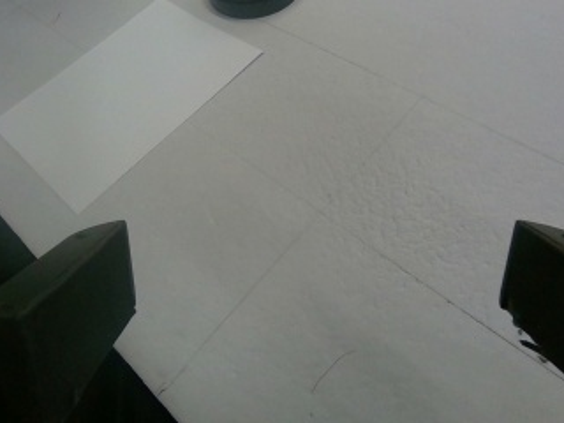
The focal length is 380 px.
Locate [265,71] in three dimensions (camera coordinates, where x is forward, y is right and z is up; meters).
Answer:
(0.237, -0.010, 0.087)

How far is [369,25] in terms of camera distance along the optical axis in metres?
0.245

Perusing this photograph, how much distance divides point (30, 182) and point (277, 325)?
165 mm

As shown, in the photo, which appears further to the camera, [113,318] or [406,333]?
[406,333]

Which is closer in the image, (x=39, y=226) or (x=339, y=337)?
(x=339, y=337)

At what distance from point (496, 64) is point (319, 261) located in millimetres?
156

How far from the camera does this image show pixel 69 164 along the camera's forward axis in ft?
0.723

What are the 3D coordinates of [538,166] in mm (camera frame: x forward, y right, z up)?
(185, 125, 22)

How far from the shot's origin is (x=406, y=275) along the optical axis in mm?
168

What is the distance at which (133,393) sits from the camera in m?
0.159

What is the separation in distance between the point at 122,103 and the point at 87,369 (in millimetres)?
202

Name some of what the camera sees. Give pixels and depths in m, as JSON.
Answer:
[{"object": "paper", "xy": [129, 97], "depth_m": 0.239}]

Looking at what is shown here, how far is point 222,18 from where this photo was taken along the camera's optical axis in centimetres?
26.5

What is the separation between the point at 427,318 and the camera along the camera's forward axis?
0.522ft

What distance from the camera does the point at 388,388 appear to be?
14.9 cm

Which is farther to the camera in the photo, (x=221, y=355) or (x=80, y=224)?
(x=80, y=224)

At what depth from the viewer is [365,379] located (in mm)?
151

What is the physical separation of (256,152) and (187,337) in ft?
0.329
